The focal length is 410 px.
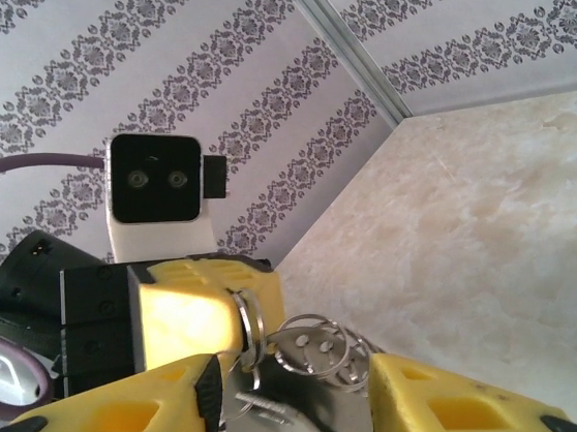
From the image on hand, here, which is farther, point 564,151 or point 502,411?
point 564,151

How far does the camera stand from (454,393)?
0.070m

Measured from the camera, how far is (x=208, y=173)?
0.205m

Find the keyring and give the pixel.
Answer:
(312, 346)

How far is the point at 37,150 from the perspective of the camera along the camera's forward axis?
0.656 metres

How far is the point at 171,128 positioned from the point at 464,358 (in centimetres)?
59.2

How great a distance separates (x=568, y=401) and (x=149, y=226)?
0.990 feet

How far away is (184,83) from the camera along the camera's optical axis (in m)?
0.726

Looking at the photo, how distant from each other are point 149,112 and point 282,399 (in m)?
0.678

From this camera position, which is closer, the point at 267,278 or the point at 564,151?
the point at 267,278

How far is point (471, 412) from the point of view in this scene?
7.0 cm

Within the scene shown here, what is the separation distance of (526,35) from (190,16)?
534 mm

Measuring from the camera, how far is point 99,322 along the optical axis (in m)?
0.171

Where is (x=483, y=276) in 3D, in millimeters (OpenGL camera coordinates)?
(197, -61, -407)

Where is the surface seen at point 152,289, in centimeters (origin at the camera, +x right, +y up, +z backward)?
(-4.3, -2.3, -12.8)

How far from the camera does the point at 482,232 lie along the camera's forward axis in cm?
45.2

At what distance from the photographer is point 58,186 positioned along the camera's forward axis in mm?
673

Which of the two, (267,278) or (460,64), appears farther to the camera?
(460,64)
